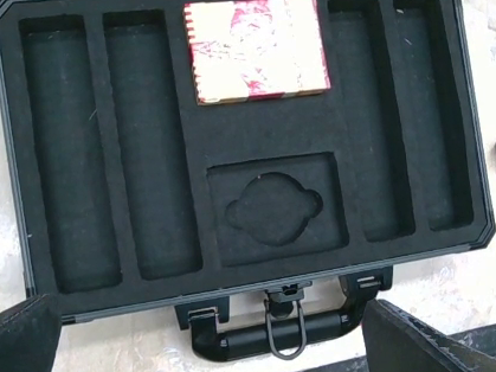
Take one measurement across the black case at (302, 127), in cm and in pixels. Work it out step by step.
True span ~ 32.9 cm
Endpoints: (10, 157), (474, 110)
Span in pixels = sqrt((474 - 10)**2 + (157 - 110)**2) = 466 px
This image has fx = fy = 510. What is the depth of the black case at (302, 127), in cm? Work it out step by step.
Distance = focal length * true span / span in pixels = 510 * 32.9 / 466 = 36.0 cm
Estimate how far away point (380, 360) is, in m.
0.130
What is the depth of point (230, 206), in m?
0.357
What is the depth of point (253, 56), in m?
0.336
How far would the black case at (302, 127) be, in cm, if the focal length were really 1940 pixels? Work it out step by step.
Distance = focal length * true span / span in pixels = 1940 * 32.9 / 466 = 137.0 cm
